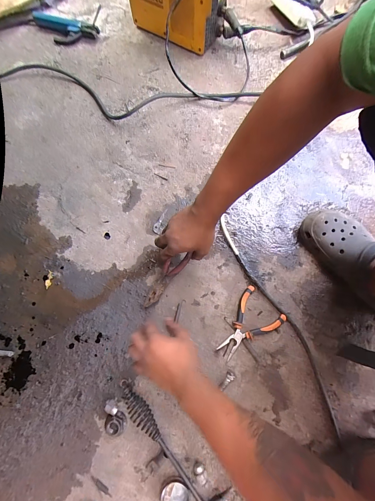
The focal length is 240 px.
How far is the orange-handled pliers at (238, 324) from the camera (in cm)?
48.7
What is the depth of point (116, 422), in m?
0.437
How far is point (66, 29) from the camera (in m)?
0.685
